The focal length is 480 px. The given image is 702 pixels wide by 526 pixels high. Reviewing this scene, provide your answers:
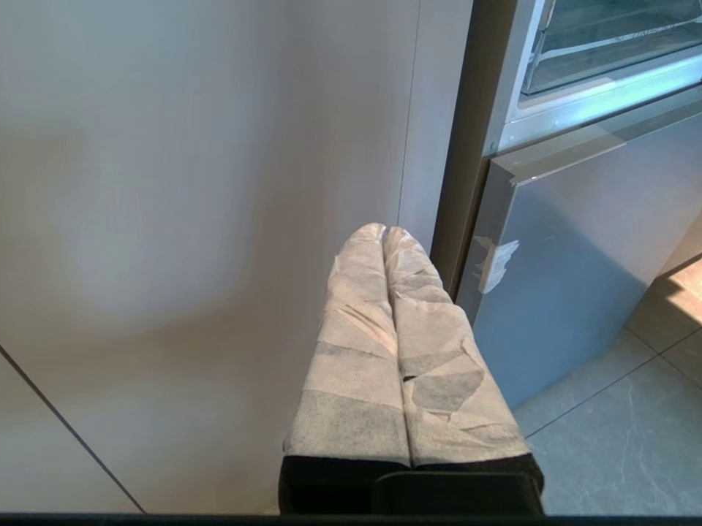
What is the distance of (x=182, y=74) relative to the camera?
371 mm

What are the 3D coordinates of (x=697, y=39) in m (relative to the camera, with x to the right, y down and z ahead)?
(0.546, -0.352, 0.773)

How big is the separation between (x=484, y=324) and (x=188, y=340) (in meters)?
0.46

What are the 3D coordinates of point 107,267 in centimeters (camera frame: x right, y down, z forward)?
(-22.3, 0.5, 43.6)

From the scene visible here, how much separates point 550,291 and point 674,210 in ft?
1.03

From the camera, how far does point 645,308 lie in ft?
4.89

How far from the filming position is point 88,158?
369mm

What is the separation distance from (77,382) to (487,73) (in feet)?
1.84

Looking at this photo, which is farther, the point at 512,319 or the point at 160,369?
the point at 512,319

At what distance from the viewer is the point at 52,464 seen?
0.55 meters

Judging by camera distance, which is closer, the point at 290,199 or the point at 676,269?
the point at 290,199

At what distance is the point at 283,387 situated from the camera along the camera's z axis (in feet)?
2.40

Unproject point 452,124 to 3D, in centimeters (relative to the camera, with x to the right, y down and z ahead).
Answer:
(12.1, -16.5, 58.1)

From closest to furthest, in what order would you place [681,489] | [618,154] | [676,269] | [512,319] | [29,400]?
[29,400] → [618,154] → [512,319] → [681,489] → [676,269]

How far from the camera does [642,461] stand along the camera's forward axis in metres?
1.15

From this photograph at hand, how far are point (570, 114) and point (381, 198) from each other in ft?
0.97

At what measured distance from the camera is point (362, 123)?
501mm

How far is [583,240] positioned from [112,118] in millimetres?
693

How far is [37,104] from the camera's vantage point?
0.33 metres

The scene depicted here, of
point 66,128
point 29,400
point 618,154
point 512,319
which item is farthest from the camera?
point 512,319

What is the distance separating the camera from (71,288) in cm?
42.8

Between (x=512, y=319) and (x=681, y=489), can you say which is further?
(x=681, y=489)

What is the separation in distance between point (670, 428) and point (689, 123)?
0.85 metres
